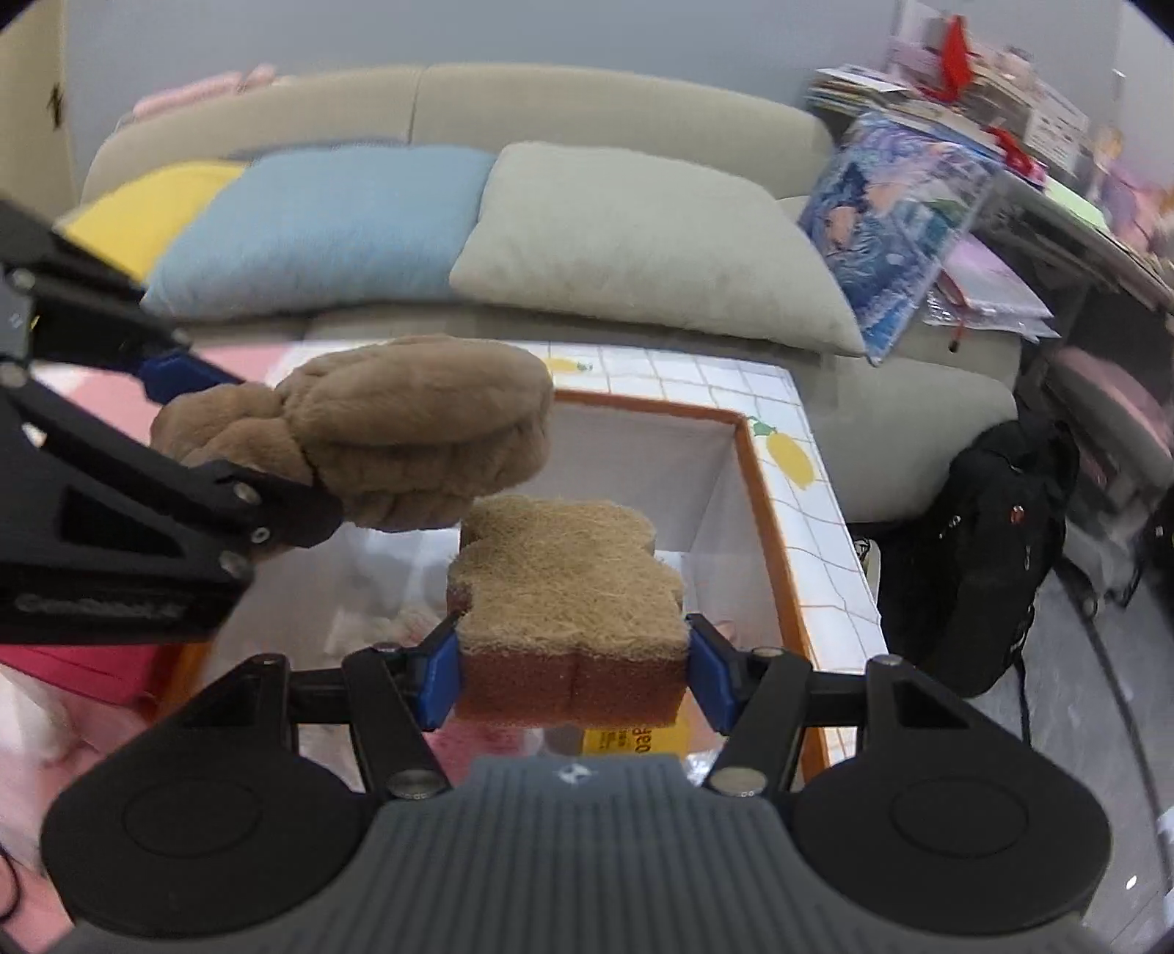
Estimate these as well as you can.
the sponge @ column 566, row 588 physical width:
5.9 centimeters
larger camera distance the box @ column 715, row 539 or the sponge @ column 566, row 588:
the box
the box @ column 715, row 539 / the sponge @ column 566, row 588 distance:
17.4 centimeters
